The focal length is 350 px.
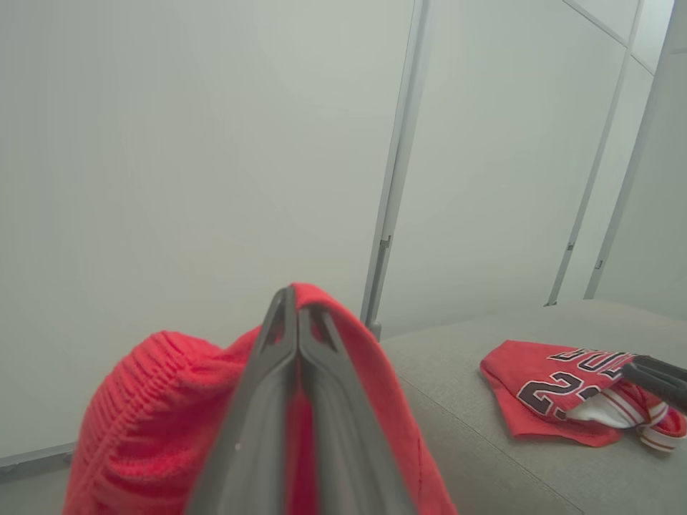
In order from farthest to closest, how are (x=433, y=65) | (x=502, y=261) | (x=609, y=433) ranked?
(x=502, y=261) → (x=433, y=65) → (x=609, y=433)

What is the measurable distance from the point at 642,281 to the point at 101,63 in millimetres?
1715

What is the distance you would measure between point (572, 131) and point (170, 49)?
130.6 centimetres

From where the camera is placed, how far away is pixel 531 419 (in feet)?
1.569

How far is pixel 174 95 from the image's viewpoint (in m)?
0.544

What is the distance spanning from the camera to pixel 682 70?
1.224m

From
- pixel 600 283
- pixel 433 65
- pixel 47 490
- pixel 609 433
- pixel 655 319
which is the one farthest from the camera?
pixel 600 283

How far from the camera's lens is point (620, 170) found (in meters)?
1.561

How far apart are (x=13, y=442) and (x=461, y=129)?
1.200 m

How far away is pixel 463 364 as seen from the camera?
61.5 cm

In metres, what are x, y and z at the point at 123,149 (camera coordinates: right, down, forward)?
(-0.356, -0.176, 0.524)

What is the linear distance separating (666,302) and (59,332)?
5.768 ft

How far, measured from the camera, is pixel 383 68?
2.529 feet

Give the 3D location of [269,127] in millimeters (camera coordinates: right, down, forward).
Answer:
(-143, -252, 663)

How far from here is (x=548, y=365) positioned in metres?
0.513

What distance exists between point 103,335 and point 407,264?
0.766m

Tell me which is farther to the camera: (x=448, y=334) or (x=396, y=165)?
(x=396, y=165)

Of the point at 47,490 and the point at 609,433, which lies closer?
the point at 609,433

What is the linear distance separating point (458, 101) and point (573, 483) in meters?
0.822

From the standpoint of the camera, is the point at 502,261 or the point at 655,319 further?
the point at 502,261

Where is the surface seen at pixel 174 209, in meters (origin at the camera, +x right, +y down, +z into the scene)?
(-0.305, -0.087, 0.604)

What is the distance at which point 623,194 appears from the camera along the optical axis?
1388 millimetres

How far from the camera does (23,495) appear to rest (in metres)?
0.567
